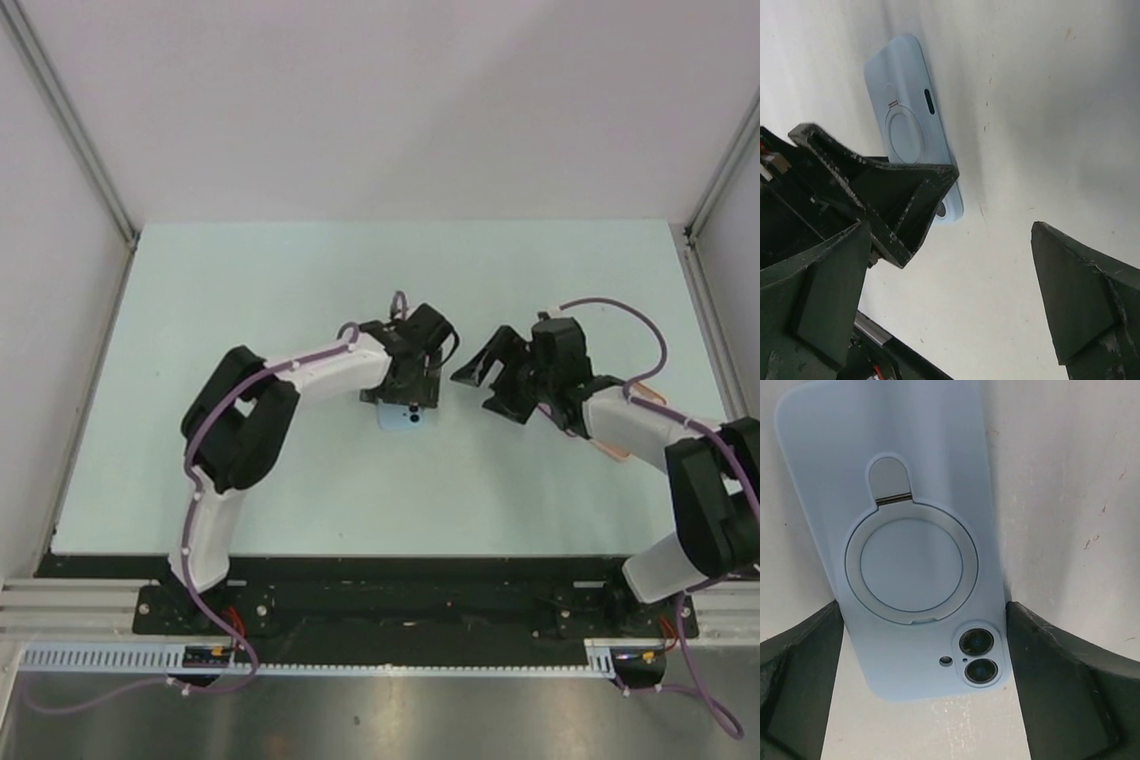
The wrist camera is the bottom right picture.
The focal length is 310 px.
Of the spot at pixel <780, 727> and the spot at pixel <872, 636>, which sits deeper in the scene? The spot at pixel <872, 636>
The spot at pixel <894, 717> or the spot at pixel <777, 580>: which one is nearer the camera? The spot at pixel <777, 580>
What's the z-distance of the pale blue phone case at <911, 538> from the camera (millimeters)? Approximately 126 mm
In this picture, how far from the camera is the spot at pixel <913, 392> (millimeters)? Approximately 107 mm
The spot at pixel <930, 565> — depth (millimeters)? Approximately 130 mm
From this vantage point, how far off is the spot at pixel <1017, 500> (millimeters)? Approximately 132 mm
